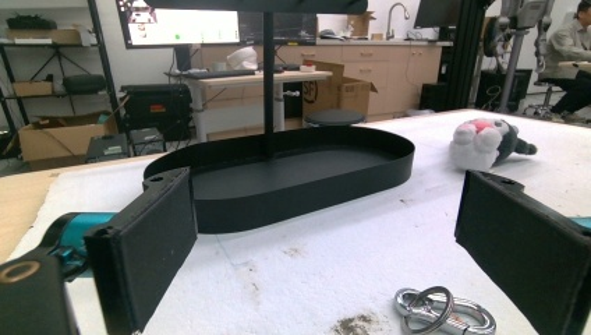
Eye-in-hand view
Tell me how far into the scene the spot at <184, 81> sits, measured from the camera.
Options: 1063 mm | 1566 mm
1566 mm
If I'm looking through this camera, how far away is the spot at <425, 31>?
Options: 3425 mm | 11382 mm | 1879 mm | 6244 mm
3425 mm
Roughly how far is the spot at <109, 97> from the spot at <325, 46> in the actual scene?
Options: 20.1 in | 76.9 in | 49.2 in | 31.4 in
76.9 in
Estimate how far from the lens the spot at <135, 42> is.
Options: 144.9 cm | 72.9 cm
144.9 cm
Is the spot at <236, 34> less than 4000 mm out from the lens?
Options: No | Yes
Yes
